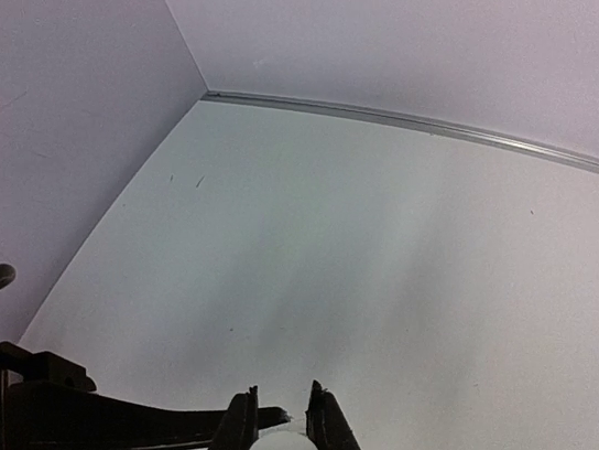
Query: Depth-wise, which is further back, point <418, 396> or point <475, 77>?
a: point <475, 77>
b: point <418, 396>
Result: a
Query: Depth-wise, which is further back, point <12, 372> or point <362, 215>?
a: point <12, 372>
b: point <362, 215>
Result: b
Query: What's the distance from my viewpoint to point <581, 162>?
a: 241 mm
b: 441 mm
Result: b
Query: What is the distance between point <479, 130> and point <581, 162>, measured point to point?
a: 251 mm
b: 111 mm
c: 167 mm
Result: c
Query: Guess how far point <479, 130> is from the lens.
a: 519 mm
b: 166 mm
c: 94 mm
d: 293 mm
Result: a
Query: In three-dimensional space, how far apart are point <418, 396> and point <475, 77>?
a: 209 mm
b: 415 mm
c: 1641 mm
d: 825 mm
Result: b
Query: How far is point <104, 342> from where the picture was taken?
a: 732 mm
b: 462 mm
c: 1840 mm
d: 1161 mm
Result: b
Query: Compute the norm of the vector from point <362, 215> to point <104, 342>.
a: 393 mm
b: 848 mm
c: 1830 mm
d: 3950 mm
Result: a
